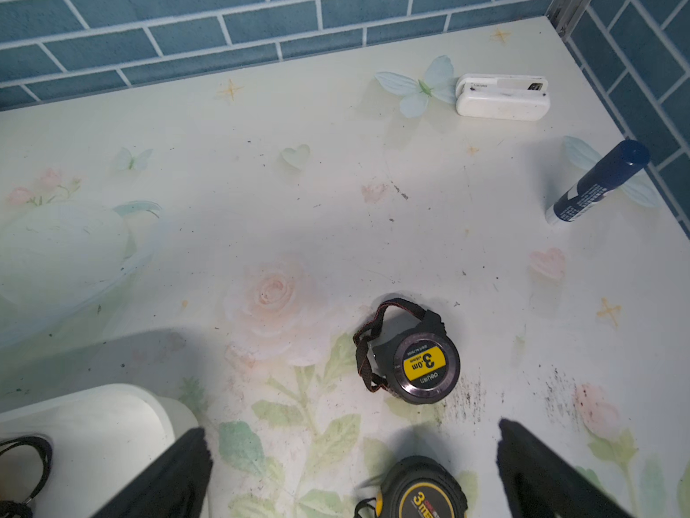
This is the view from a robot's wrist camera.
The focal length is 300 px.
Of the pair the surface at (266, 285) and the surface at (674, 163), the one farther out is the surface at (674, 163).
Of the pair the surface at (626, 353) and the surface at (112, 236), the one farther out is the surface at (112, 236).
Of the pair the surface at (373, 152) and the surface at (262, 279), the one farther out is the surface at (373, 152).
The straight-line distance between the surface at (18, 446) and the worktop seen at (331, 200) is 346 mm.
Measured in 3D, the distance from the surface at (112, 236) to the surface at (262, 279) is 177 mm.
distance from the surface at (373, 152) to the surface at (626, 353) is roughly 317 mm
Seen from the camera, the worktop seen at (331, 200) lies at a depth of 338 mm.
